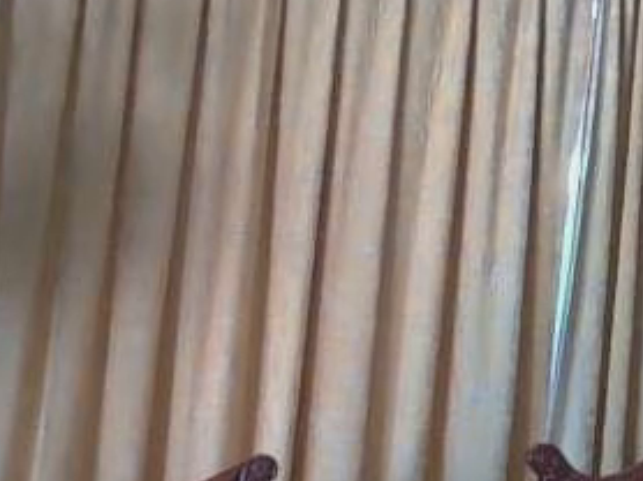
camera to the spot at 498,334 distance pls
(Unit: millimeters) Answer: 2337 mm.
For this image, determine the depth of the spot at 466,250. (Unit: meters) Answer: 2.387 m.
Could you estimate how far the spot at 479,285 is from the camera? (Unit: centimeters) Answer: 236.9 cm.
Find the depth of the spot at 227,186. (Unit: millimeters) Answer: 2403 mm.
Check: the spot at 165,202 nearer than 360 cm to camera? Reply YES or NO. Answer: YES.
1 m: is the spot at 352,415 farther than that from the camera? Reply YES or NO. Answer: YES.
